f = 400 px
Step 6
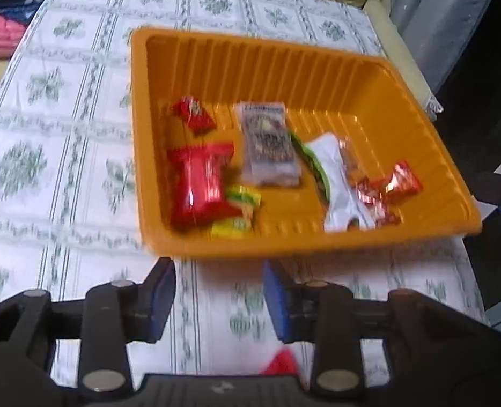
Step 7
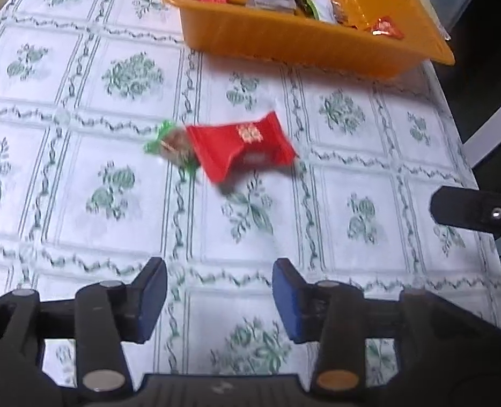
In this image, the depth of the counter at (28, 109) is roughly 24.7 cm.
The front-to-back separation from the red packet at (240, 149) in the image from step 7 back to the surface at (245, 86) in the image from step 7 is 6.1 cm.
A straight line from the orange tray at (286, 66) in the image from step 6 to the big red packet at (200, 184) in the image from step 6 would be 16.1 cm long.
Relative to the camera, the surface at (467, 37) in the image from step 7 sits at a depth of 127.9 cm.
